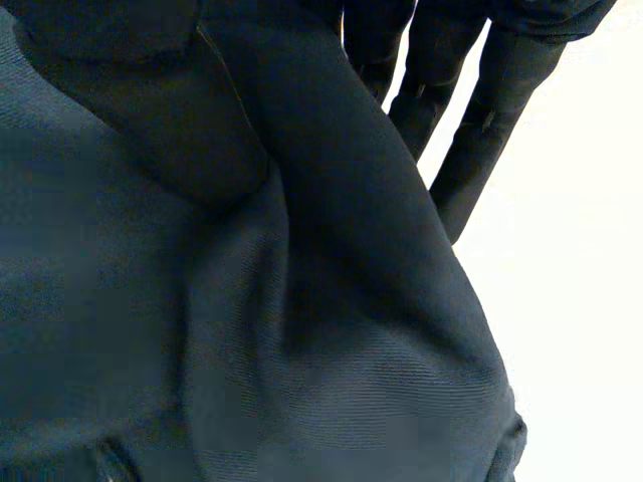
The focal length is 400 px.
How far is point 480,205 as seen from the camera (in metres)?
0.613

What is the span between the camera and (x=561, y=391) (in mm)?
565

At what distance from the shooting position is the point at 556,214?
1.815 ft

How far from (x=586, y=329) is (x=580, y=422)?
13.1cm

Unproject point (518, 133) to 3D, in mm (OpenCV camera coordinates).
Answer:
(293, -153, 573)

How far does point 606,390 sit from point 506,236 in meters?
0.243

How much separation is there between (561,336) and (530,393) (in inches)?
3.80

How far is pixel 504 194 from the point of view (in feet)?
1.939

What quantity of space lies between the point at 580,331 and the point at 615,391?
8.5cm

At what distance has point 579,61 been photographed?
0.523 metres

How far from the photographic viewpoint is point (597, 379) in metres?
0.539

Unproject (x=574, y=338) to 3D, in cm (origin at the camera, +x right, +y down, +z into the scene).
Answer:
(36.0, 14.3, 55.1)

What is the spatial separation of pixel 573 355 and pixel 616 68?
0.387 metres

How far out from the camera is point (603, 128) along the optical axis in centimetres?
51.3

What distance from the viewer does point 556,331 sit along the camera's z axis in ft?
1.849

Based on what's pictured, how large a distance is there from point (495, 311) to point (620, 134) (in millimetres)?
293

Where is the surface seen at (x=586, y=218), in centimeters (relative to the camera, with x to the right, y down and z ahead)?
(36.4, -2.6, 53.2)

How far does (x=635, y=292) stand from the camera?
0.507m
